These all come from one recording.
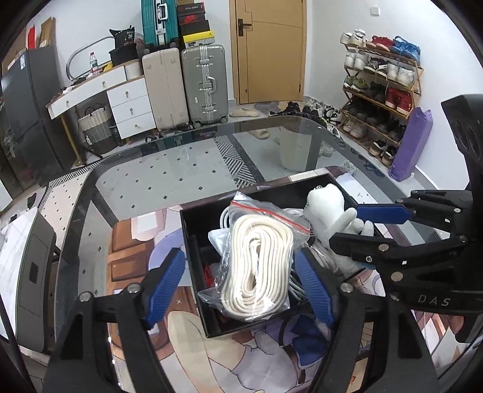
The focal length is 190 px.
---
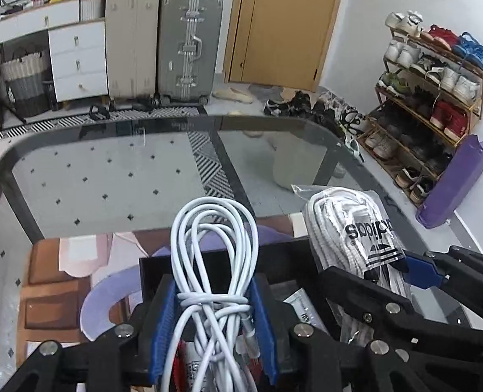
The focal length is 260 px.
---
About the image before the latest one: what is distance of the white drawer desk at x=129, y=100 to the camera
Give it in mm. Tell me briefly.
It's roughly 1139 millimetres from the lens.
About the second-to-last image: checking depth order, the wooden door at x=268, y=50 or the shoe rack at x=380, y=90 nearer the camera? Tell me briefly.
It looks like the shoe rack is nearer.
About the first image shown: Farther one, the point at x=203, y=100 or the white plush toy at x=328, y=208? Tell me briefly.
The point at x=203, y=100 is the farther one.
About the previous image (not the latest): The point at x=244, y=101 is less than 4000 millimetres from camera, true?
Yes
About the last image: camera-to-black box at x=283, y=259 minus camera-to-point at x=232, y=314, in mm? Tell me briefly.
111 millimetres behind.
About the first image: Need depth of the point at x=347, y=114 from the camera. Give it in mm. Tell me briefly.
The camera is 1327 millimetres from the point at x=347, y=114.
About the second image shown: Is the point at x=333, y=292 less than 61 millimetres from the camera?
No
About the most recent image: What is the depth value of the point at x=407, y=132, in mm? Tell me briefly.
Close to 1276 millimetres.
